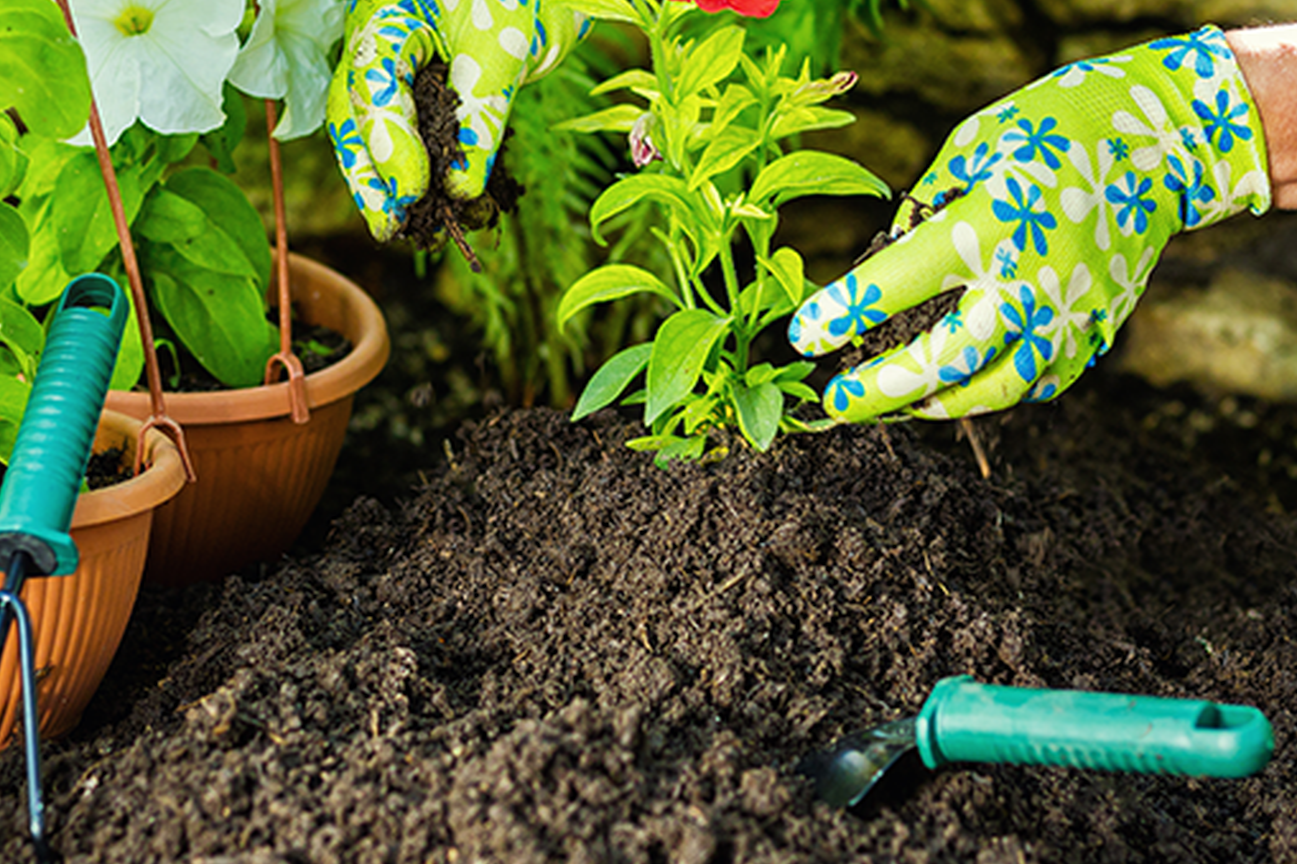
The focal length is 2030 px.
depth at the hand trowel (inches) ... 27.6
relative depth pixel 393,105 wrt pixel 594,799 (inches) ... 6.0
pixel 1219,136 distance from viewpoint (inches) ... 34.5
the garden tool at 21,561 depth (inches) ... 28.6
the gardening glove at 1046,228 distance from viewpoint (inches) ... 32.8
